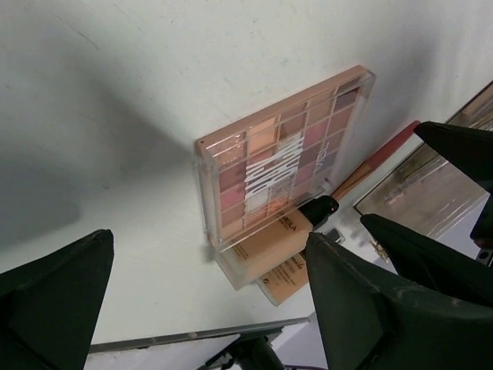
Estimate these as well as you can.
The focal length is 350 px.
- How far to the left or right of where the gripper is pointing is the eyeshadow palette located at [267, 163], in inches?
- 1.2 inches to the right, roughly.
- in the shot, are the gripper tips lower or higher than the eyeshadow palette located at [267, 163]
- In the shot, the gripper tips appear lower than the eyeshadow palette located at [267, 163].
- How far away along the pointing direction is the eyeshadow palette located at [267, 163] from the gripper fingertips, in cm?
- It's 6.0 centimetres.
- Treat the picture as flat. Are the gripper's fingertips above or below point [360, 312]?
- In the picture, the gripper's fingertips are above point [360, 312].
